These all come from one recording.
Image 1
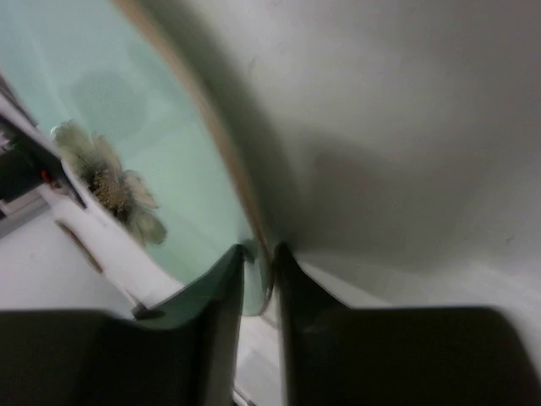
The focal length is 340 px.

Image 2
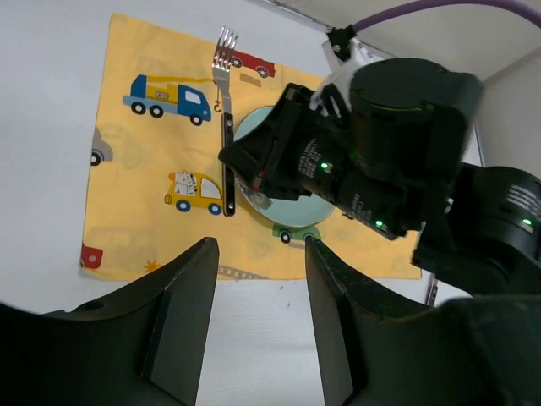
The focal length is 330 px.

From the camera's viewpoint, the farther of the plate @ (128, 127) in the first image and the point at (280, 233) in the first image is the plate @ (128, 127) in the first image.
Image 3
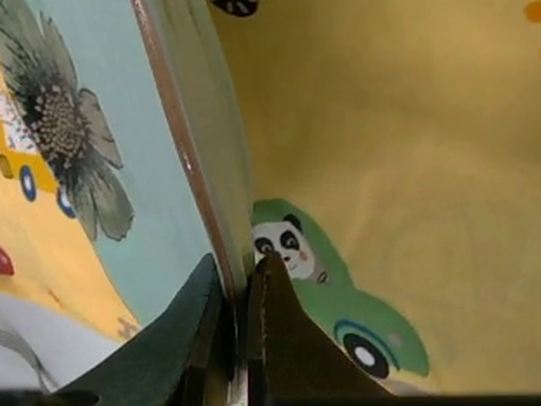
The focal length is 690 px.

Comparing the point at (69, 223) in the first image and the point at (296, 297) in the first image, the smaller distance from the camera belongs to the point at (296, 297) in the first image.
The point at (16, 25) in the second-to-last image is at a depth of 39.6 cm.
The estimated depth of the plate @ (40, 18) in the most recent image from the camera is 22.6 cm.
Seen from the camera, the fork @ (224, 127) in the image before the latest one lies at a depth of 48.8 cm.
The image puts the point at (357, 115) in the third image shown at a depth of 17.6 cm.
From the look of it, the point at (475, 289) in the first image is 8.5 cm from the camera.
